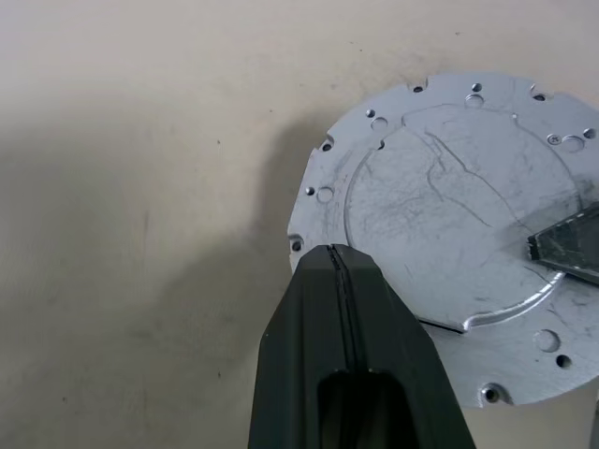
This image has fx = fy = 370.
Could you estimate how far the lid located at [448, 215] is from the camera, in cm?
10.2 cm
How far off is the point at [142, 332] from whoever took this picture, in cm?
11.3 cm
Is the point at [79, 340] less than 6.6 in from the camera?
yes
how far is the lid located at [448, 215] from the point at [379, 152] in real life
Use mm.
28 mm
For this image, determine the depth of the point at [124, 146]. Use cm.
13.7 cm
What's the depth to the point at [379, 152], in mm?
114 mm
